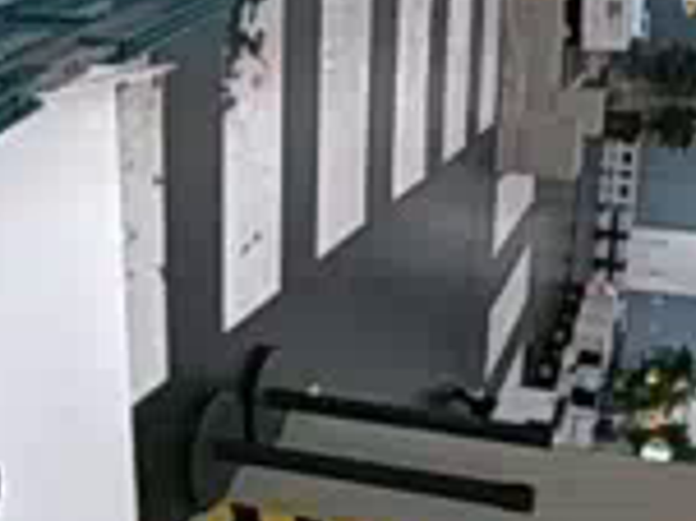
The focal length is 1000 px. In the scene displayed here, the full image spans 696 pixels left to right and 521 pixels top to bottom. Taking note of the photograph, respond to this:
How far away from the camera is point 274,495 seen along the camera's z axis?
2.906 m

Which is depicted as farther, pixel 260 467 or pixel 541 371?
pixel 541 371

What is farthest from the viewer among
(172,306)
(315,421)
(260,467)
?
(315,421)

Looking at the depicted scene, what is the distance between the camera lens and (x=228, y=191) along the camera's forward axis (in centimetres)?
271.0

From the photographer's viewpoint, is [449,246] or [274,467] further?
[449,246]

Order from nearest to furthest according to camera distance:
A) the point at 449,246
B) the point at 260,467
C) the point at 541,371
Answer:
the point at 260,467
the point at 449,246
the point at 541,371

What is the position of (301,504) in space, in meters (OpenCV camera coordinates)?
(-0.128, 0.683, 2.884)

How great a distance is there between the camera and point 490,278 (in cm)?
712.9

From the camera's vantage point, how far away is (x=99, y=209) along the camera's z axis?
2.331 ft

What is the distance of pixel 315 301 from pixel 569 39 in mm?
6355

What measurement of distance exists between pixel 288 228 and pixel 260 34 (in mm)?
665

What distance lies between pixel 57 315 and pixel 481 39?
5.323 metres

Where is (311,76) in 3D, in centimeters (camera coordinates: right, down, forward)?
(-11.8, -60.1, 320.5)

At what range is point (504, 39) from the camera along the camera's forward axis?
257.18 inches

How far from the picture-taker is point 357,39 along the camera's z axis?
359.3 cm

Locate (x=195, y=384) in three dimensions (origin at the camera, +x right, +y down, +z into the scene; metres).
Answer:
(-0.400, 0.324, 2.689)

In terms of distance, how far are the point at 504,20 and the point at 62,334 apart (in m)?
6.122

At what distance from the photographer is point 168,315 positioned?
248.5 centimetres

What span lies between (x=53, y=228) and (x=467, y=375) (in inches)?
238.93

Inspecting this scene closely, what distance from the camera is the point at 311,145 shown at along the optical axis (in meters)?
3.284

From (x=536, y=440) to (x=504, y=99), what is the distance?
4161mm

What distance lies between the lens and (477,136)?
6.018 metres
